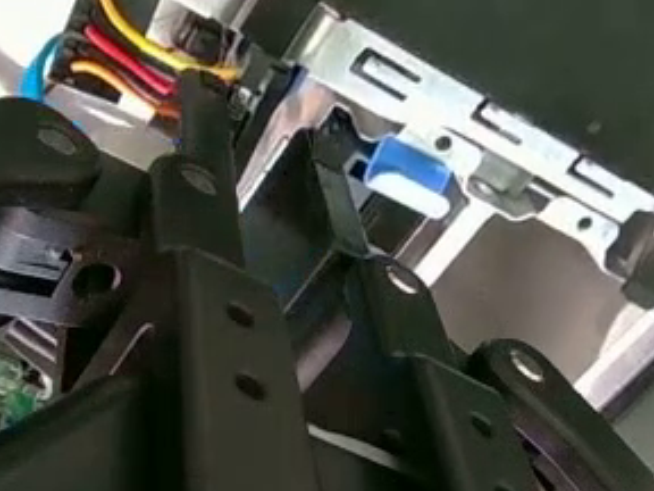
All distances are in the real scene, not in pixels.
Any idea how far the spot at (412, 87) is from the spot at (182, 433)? about 97mm
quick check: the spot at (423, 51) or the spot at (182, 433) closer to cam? the spot at (182, 433)
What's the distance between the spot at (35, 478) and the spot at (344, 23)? about 101mm
